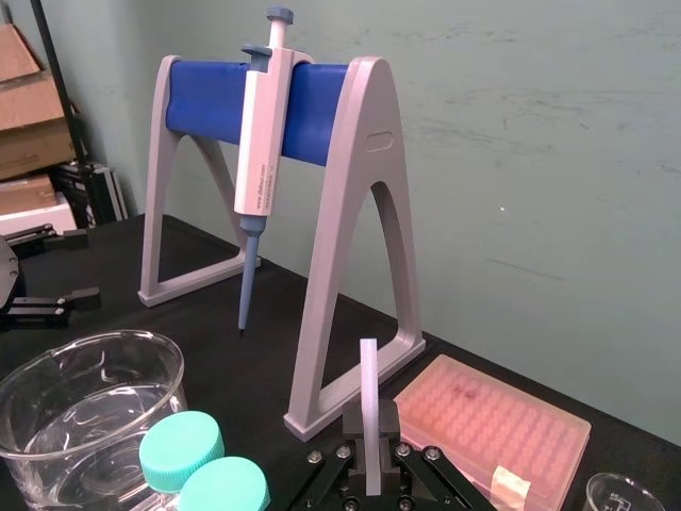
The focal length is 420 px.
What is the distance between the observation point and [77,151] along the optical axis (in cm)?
98.8

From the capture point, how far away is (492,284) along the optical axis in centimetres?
69.9

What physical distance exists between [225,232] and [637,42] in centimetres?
102.2

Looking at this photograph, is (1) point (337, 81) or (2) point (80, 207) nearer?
(1) point (337, 81)

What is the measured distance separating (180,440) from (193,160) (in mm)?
1135

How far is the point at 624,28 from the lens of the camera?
1.548 feet

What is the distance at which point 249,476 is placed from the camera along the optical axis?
0.544ft

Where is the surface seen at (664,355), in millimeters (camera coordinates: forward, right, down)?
(563, 434, 126)

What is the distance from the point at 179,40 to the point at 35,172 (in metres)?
0.939

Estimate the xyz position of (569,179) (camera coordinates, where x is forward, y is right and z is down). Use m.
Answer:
(0.563, 0.304, -0.112)

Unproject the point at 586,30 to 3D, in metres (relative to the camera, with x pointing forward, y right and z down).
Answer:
(0.494, 0.288, -0.276)

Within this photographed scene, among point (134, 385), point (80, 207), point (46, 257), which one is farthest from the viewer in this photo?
point (80, 207)

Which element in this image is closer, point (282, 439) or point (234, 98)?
point (282, 439)

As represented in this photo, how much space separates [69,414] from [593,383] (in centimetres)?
68.3

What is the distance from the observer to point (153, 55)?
1142 mm

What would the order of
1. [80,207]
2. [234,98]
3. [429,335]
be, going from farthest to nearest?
[80,207] > [429,335] > [234,98]

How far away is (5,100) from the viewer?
139.2cm

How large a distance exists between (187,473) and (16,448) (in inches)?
4.18

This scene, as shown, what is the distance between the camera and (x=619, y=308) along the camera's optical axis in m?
0.579

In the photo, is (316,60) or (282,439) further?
(316,60)

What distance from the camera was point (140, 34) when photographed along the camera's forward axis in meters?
1.143

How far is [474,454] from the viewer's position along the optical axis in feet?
0.854

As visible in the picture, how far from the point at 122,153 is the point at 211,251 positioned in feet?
3.659
